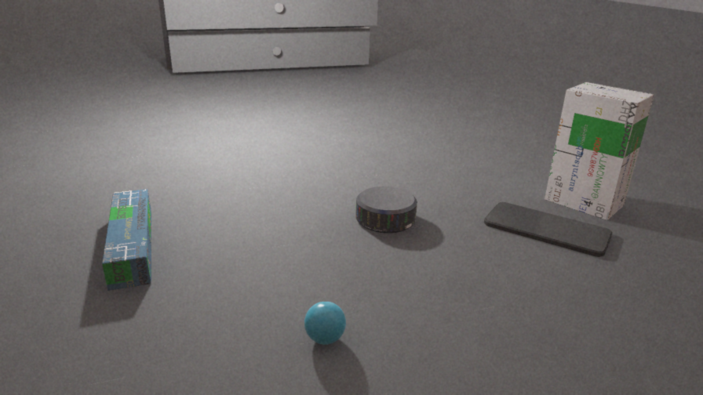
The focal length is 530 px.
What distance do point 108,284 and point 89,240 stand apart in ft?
0.420

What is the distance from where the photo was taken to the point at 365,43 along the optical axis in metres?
1.634

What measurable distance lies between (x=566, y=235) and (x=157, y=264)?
52.4 cm

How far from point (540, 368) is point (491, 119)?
80.0cm

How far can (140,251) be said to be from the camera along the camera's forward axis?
591 mm

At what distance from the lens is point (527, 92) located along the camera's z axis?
4.699ft

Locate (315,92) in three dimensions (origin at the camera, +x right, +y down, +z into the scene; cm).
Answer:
(-9.3, -27.4, 138.2)

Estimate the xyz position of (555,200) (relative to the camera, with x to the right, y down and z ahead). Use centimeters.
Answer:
(31.2, 0.4, 80.9)

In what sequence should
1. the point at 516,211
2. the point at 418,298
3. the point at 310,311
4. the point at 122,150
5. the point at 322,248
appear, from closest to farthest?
the point at 310,311 < the point at 418,298 < the point at 322,248 < the point at 516,211 < the point at 122,150

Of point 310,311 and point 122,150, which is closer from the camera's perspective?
point 310,311

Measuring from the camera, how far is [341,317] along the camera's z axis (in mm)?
501

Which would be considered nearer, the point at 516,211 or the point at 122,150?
the point at 516,211

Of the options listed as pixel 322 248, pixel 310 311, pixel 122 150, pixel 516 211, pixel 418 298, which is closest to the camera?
pixel 310 311

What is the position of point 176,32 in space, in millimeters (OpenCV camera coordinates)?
(-483, -457, 1460)

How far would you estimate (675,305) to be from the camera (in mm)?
583

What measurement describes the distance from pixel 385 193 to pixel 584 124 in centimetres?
29.7

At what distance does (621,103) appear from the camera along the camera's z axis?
70.2cm

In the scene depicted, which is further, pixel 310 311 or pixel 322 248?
pixel 322 248

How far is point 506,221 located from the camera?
2.413 feet

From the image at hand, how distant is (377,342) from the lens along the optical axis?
517 millimetres

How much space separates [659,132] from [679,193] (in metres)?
0.342

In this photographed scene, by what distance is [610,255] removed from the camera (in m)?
0.674

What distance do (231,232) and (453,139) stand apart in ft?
1.789
